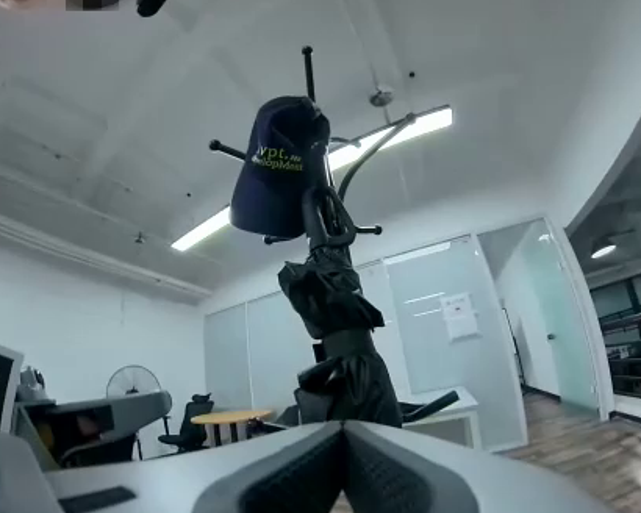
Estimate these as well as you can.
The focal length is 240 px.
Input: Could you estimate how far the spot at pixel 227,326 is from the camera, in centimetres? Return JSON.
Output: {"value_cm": 373.6}
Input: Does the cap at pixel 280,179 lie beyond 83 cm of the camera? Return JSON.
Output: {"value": false}
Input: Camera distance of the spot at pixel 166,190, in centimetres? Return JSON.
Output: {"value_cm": 317.5}
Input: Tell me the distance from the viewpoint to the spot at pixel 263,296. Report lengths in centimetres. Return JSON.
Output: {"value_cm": 361.2}
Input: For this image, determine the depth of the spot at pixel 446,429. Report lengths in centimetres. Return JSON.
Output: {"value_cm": 180.6}
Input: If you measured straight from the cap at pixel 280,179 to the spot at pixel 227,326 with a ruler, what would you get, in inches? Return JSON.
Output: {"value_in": 154.5}
